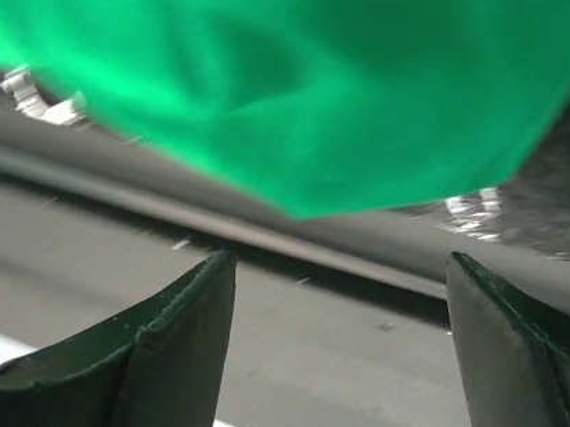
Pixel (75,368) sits 8 cm from the camera.
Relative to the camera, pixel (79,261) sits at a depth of 25 cm.
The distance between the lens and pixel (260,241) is 20 cm.
